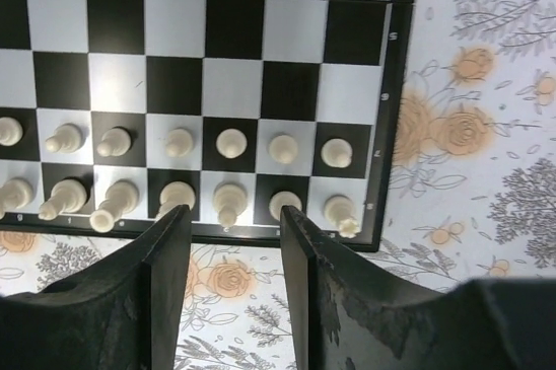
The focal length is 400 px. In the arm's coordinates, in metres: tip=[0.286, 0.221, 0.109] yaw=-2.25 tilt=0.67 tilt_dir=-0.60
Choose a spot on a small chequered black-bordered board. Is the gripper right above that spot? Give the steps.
Small chequered black-bordered board: at (264, 27)
Going straight down, the gripper lands at: (244, 172)
Gap right in the image: about 0.011 m
Gap up in the image: about 0.078 m
Image right, in the arm's axes = (cos(yaw), sin(yaw)) = (cos(-2.25), sin(-2.25)) = (-0.628, -0.778)
Image up, in the arm's axes = (-sin(yaw), cos(yaw)) = (0.778, -0.628)
Move = gap right * image right + gap up * image up = 0.011 * (-0.628, -0.778) + 0.078 * (0.778, -0.628) = (0.054, -0.058) m
New position = tip + move = (0.286, 0.221) + (0.054, -0.058) = (0.340, 0.163) m
Length of the move = sqrt(0.054^2 + (-0.058)^2) = 0.079 m
Lined up (within 0.02 m)? 0.079 >= 0.02, so no
